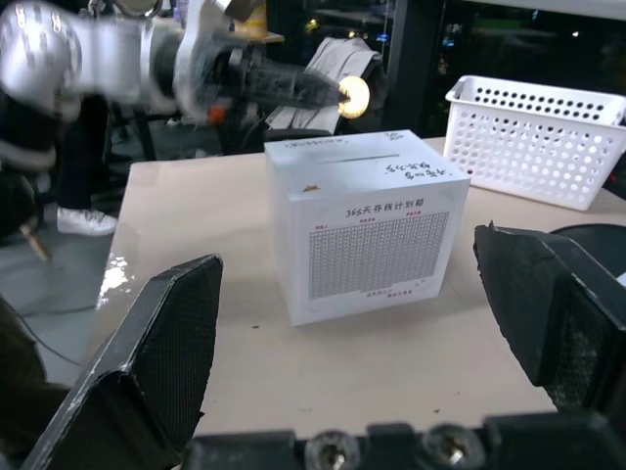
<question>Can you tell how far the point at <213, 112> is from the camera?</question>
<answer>Around 28.8 cm.</answer>
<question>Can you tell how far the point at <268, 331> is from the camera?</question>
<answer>Around 38.3 cm.</answer>
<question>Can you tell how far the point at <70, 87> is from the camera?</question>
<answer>Around 28.8 cm.</answer>
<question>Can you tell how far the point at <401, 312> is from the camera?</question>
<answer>Around 41.2 cm.</answer>
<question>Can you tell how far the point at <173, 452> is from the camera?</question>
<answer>Around 6.7 cm.</answer>
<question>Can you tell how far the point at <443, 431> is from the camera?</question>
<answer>Around 5.2 cm.</answer>
